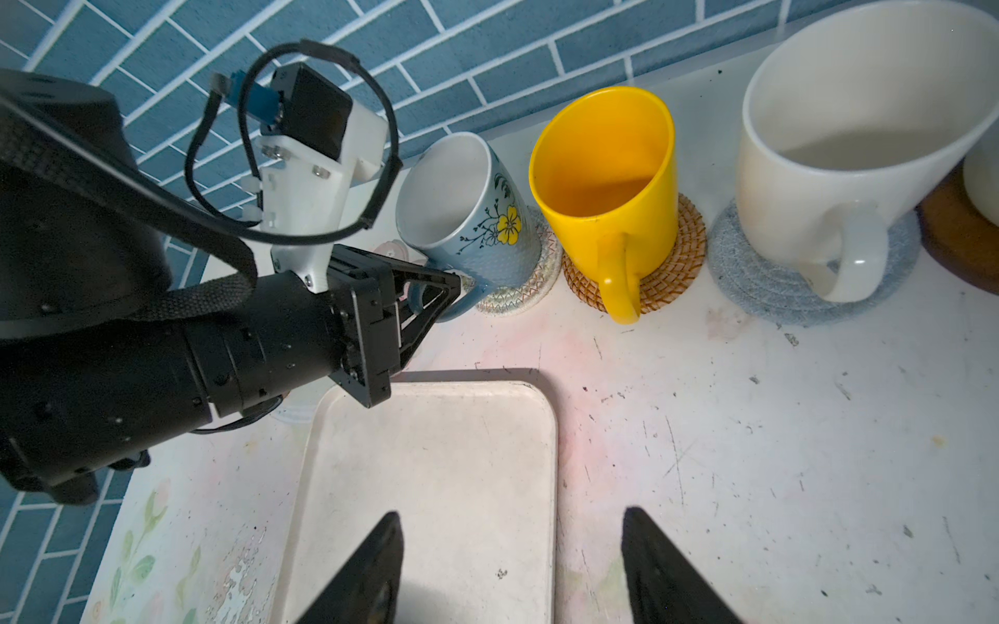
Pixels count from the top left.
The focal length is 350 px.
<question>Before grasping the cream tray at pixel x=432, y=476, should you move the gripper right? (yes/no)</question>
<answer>No.</answer>
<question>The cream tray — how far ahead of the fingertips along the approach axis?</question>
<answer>~15.5 cm.</answer>
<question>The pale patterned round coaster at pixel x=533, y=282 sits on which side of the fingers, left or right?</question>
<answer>Right.</answer>
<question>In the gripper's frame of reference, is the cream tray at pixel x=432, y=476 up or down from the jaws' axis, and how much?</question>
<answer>Down 15.6 cm.</answer>
